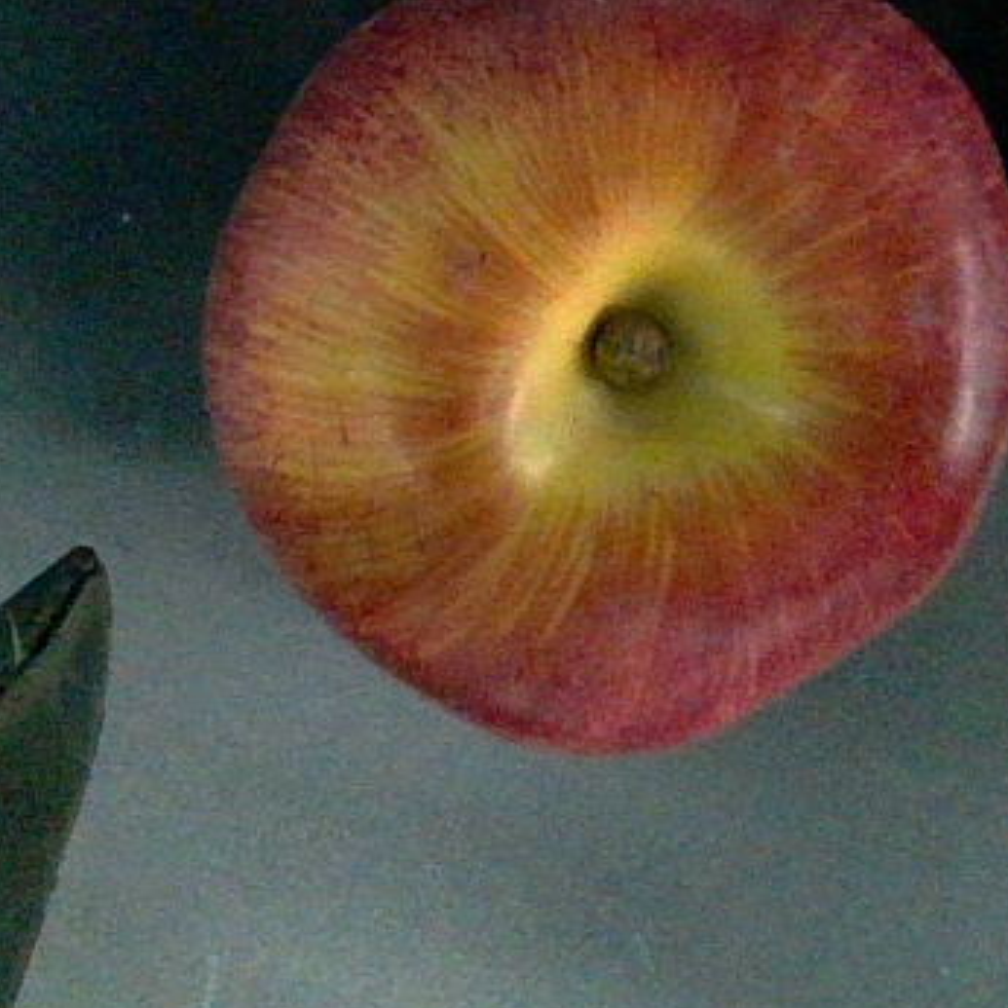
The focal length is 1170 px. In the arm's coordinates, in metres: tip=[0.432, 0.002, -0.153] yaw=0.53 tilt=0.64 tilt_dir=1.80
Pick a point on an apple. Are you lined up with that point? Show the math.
Apple: pixel (620, 340)
Spot straight below the gripper: (582, 599)
Gap right in the image ≈ 0.001 m
Gap up in the image ≈ 0.021 m
Image right, in the arm's axes = (cos(yaw), sin(yaw)) = (cos(0.53), sin(0.53)) = (0.863, 0.506)
Image up, in the arm's axes = (-sin(yaw), cos(yaw)) = (-0.506, 0.863)
Move = gap right * image right + gap up * image up = 0.001 * (0.863, 0.506) + 0.021 * (-0.506, 0.863) = (-0.010, 0.019) m
Target = tip + move = (0.432, 0.002) + (-0.010, 0.019) = (0.422, 0.021) m
Length of the move = sqrt((-0.010)^2 + 0.019^2) = 0.021 m
Lined up (within 0.02 m)? 0.021 >= 0.02, so no
